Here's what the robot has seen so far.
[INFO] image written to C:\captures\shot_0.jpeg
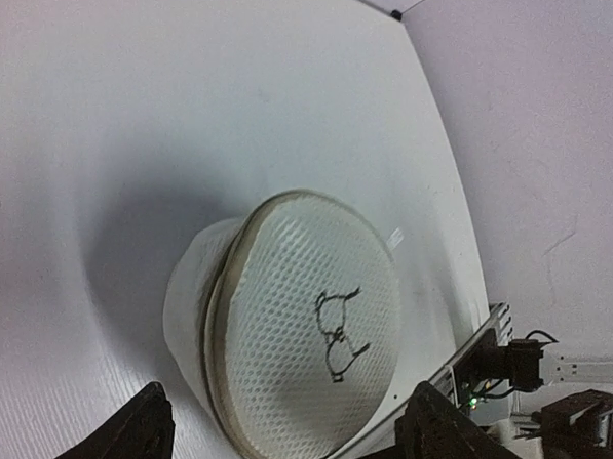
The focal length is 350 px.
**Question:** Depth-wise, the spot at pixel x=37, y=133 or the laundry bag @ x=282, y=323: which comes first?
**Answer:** The laundry bag @ x=282, y=323

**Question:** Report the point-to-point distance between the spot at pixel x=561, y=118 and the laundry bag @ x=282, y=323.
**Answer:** 0.698 m

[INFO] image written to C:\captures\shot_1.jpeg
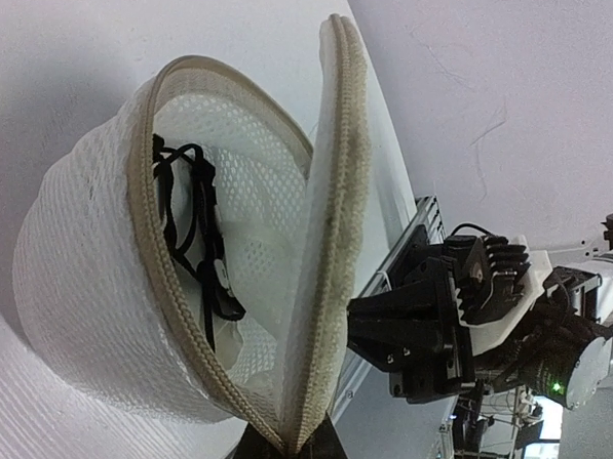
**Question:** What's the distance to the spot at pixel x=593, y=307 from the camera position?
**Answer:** 0.251 m

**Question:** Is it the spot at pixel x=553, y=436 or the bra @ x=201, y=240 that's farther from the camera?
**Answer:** The spot at pixel x=553, y=436

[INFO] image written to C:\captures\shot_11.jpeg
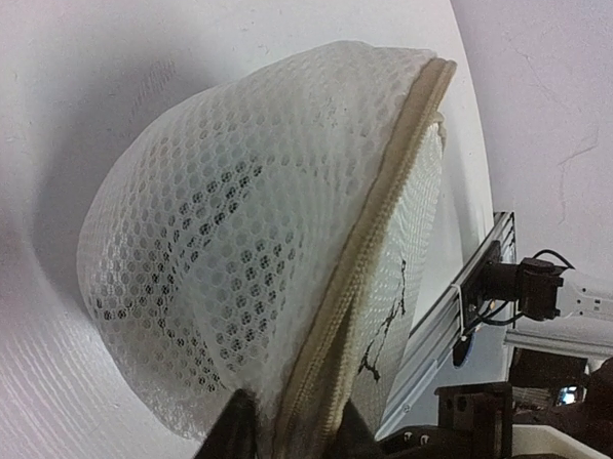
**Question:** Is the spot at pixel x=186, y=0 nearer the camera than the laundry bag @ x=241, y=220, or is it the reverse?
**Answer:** The laundry bag @ x=241, y=220

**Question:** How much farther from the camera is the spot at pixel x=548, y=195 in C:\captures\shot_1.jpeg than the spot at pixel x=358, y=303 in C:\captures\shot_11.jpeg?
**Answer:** 0.510 m

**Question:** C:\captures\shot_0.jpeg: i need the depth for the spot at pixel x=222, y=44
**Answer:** 0.361 m

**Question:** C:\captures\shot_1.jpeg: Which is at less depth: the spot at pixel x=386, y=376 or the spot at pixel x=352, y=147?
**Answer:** The spot at pixel x=352, y=147

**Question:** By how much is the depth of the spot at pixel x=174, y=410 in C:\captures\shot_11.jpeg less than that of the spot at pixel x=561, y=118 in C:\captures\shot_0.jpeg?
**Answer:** 0.429 m

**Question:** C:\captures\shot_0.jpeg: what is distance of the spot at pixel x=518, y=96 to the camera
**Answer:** 0.604 m

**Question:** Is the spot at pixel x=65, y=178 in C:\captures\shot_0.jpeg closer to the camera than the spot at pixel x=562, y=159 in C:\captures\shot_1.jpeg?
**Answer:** Yep

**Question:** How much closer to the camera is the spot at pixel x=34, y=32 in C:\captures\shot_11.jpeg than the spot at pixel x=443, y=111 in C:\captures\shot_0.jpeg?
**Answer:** 0.608 m

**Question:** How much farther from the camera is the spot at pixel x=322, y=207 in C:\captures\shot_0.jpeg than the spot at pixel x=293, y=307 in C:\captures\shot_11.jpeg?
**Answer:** 0.112 m

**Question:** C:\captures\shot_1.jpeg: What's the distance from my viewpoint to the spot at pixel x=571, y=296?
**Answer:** 0.244 m

